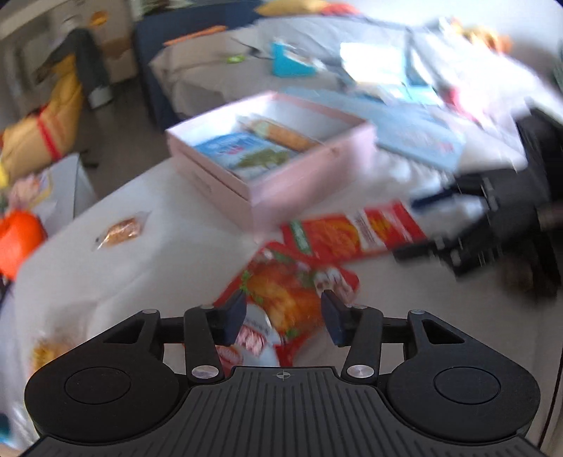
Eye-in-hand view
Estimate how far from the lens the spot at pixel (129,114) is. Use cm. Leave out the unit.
220.8
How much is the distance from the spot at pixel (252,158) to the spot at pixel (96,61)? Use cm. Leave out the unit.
173.0
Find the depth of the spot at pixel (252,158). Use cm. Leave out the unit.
28.2
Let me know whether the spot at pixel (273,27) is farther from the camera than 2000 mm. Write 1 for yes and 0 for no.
0
